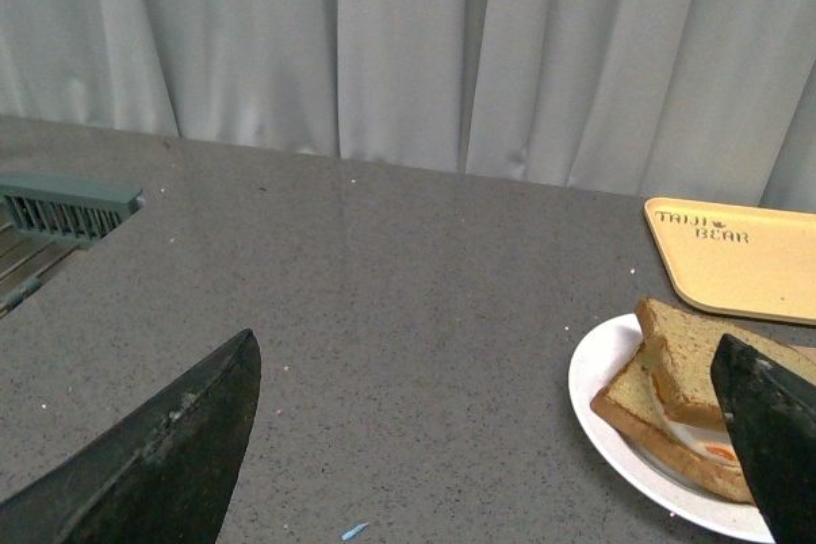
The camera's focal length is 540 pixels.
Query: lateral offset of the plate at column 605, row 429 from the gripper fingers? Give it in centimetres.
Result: 11.2 centimetres to the right
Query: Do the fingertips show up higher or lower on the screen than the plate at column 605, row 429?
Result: higher
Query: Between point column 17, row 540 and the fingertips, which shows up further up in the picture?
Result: the fingertips
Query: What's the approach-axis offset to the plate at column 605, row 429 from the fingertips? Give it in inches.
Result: 7.4 inches
